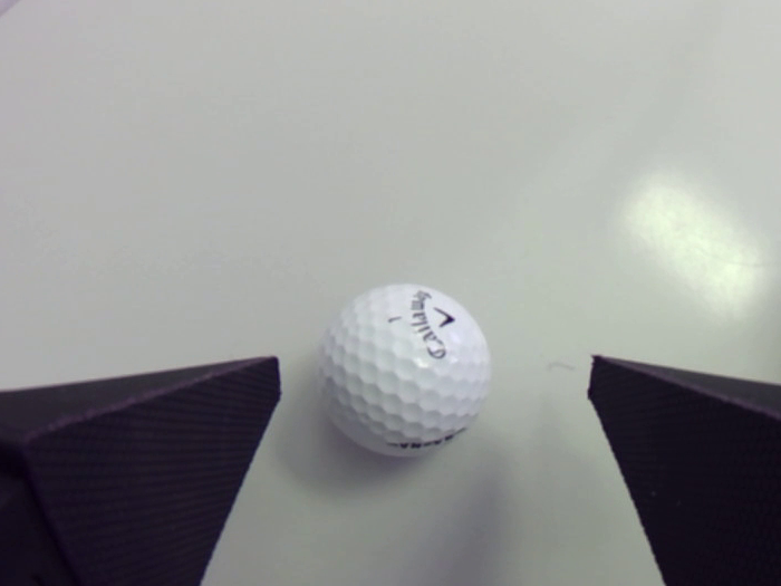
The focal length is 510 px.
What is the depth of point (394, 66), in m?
0.194
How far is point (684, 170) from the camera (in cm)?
17.1
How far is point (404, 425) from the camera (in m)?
0.106
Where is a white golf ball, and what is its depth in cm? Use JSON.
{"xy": [405, 368], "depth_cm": 10.6}
